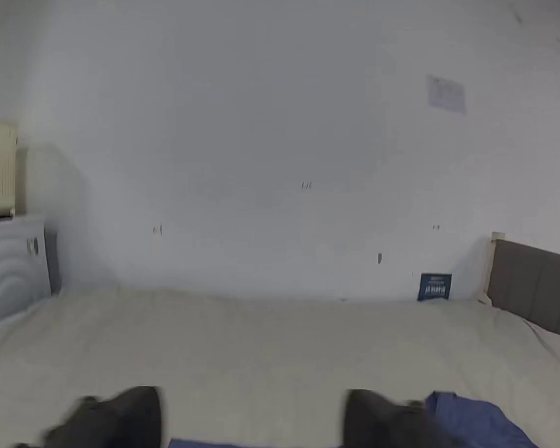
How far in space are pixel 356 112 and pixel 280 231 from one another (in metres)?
0.614

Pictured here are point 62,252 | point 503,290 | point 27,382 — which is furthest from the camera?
point 62,252

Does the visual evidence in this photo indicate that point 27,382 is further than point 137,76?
No

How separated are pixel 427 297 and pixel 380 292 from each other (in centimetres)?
24.8

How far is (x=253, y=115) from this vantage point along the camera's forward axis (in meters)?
1.140

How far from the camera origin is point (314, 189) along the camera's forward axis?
45.78 inches

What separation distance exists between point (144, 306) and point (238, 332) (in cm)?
38.9

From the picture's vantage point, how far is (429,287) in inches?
46.75

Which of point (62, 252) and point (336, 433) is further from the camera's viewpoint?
point (62, 252)

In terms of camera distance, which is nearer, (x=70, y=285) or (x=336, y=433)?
(x=336, y=433)

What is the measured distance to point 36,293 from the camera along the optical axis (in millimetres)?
948

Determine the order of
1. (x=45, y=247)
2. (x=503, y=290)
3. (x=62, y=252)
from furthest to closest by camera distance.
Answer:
(x=62, y=252)
(x=45, y=247)
(x=503, y=290)

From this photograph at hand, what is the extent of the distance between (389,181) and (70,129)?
5.132ft

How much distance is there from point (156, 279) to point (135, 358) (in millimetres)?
666

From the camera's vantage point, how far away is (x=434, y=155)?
3.772 feet

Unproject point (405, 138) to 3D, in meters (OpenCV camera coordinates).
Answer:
(0.557, -0.389, 1.146)

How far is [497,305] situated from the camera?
3.200 ft

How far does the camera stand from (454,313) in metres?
0.940

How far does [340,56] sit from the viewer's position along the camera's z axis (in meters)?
1.117

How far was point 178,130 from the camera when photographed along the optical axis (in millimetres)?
1143

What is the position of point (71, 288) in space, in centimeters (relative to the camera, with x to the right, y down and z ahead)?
(-91.1, 25.6, 97.3)

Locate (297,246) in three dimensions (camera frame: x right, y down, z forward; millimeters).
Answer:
(73, 94, 1177)

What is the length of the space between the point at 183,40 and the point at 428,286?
5.329 ft
